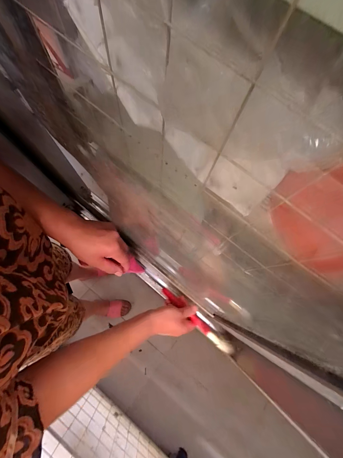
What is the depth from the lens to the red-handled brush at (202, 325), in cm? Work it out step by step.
Edge pixels: (163, 287), (234, 353)
Actual size parallel to the image plane ≈ 22.3 cm
Apparent size = √((234 - 163)² + (353 - 287)²) = 97 px
Focal length ≈ 200 px
Depth = focal length · actual size / apparent size = 200 · 22.3 / 97 = 46.0 cm
